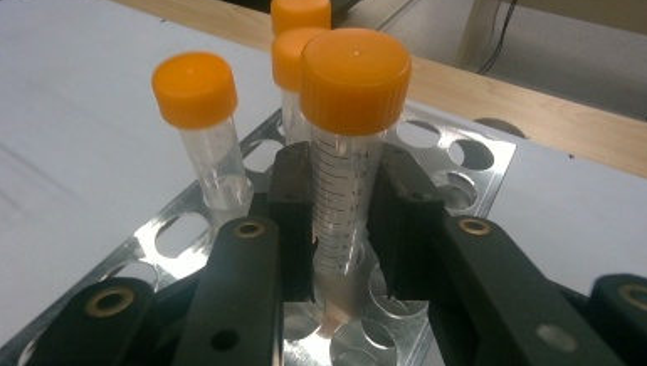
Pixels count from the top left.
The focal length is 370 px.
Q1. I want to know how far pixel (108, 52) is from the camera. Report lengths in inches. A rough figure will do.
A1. 13 in

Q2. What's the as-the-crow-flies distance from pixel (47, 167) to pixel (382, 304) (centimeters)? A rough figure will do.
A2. 25 cm

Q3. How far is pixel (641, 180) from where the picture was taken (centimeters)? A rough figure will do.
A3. 25 cm

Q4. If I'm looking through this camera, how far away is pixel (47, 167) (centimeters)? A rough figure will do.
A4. 24 cm

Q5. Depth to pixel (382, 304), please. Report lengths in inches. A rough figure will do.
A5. 4 in

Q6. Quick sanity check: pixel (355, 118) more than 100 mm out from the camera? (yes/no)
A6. no

